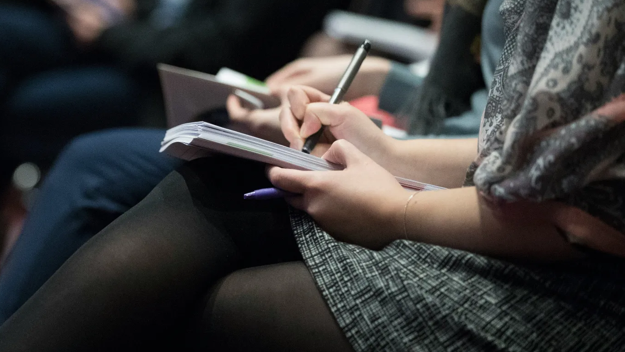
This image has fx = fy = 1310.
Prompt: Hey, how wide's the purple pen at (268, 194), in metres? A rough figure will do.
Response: The real width of the purple pen at (268, 194) is roughly 0.01 metres.

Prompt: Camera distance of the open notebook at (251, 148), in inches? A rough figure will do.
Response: The range from the camera to the open notebook at (251, 148) is 45 inches.

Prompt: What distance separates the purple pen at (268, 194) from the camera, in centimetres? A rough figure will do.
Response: The purple pen at (268, 194) has a depth from the camera of 118 centimetres.

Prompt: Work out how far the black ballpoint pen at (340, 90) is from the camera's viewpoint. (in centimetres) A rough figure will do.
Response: The black ballpoint pen at (340, 90) has a depth from the camera of 130 centimetres.

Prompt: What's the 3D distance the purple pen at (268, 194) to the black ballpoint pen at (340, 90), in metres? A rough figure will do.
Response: Measured in 3D, the distance from the purple pen at (268, 194) to the black ballpoint pen at (340, 90) is 0.18 metres.

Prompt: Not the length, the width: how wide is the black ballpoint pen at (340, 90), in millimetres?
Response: From the image, the width of the black ballpoint pen at (340, 90) is estimated at 12 millimetres.

